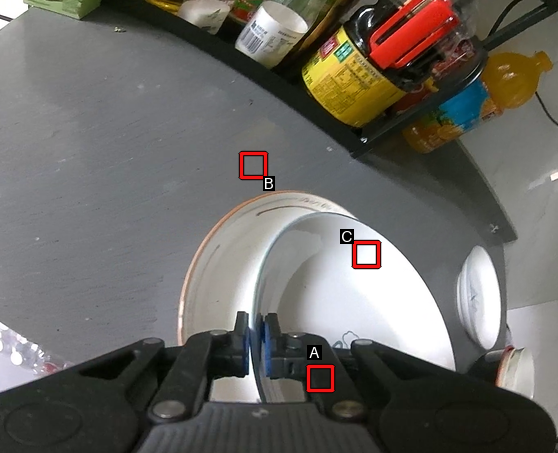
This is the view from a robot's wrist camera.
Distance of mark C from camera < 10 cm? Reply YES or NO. NO.
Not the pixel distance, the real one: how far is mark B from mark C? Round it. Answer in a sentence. The actual distance between mark B and mark C is close to 12 cm.
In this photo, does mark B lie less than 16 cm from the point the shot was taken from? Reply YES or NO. NO.
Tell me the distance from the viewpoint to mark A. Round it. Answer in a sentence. In camera coordinates, mark A has a depth of 7 cm.
